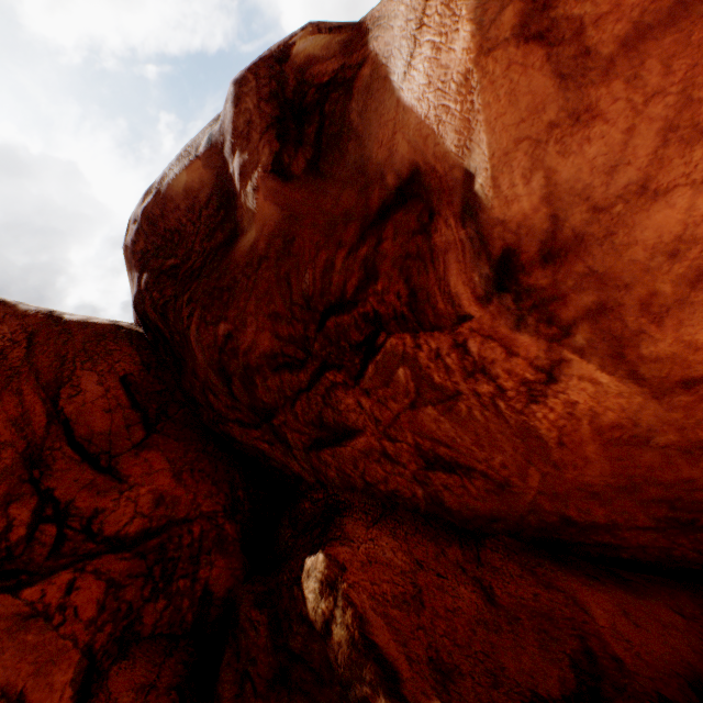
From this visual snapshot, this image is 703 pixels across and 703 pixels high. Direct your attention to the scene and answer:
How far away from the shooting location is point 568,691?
4867 mm

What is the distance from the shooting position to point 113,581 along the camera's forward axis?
7.25 m

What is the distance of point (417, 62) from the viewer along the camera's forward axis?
5004 mm

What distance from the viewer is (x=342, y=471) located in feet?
26.4

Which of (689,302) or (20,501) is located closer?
(689,302)

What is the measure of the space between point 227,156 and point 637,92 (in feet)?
26.3

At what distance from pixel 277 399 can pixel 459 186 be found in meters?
5.65

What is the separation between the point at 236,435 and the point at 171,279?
5.09 meters

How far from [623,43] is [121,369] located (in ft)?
40.2

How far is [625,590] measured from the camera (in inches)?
244

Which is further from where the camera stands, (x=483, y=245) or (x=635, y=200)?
(x=483, y=245)

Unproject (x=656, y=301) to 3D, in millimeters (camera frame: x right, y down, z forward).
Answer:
(3299, -541, 3805)

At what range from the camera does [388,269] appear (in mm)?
5812

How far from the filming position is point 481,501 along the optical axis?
21.9ft

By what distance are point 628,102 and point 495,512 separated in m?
6.41

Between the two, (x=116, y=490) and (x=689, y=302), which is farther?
(x=116, y=490)

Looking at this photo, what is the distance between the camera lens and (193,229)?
1018 cm

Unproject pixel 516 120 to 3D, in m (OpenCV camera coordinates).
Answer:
(1.88, -2.63, 4.00)

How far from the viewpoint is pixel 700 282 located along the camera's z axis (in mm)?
3588

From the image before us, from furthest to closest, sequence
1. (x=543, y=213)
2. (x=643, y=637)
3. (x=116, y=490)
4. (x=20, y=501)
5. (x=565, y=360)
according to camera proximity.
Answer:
(x=116, y=490), (x=20, y=501), (x=643, y=637), (x=565, y=360), (x=543, y=213)

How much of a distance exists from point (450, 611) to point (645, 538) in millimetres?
3464

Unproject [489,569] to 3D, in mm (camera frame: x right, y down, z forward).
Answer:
(2581, 4083, 6582)

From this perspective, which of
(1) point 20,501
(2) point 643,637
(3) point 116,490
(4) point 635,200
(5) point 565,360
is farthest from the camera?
(3) point 116,490
